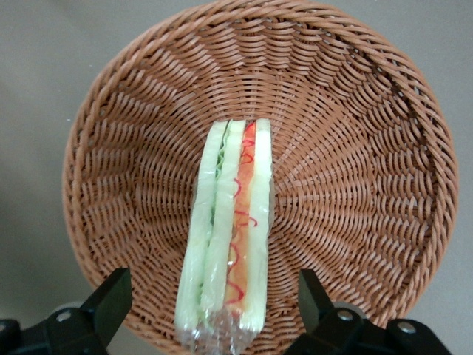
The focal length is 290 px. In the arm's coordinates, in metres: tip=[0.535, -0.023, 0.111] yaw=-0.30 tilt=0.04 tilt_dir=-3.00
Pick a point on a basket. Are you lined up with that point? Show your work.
Basket: at (133, 149)
Going straight down, the gripper lands at: (217, 273)
Offset right in the picture ≈ -0.082 m
Offset up in the picture ≈ 0.065 m
Picture right, in the arm's axes = (cos(yaw), sin(yaw)) = (cos(-0.30), sin(-0.30)) = (0.955, -0.296)
Picture up, in the arm's axes = (-sin(yaw), cos(yaw)) = (0.296, 0.955)
Move = offset right × picture right + offset up × picture up = -0.082 × (0.955, -0.296) + 0.065 × (0.296, 0.955) = (-0.059, 0.086) m
New position = tip + move = (0.535, -0.023) + (-0.059, 0.086) = (0.476, 0.063) m
Distance to move = √((-0.059)² + 0.086²) = 0.104 m
Lined up (within 0.02 m)? 0.104 ≥ 0.02, so no
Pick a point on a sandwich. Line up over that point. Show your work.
Sandwich: at (230, 222)
Going straight down, the gripper lands at: (217, 273)
Offset right in the picture ≈ 0.007 m
Offset up in the picture ≈ 0.023 m
Picture right, in the arm's axes = (cos(yaw), sin(yaw)) = (cos(-0.30), sin(-0.30)) = (0.955, -0.296)
Picture up, in the arm's axes = (-sin(yaw), cos(yaw)) = (0.296, 0.955)
Move = offset right × picture right + offset up × picture up = 0.007 × (0.955, -0.296) + 0.023 × (0.296, 0.955) = (0.013, 0.020) m
New position = tip + move = (0.535, -0.023) + (0.013, 0.020) = (0.548, -0.003) m
Distance to move = √(0.013² + 0.020²) = 0.024 m
Lined up to begin with (within 0.02 m)? 0.024 ≥ 0.02, so no
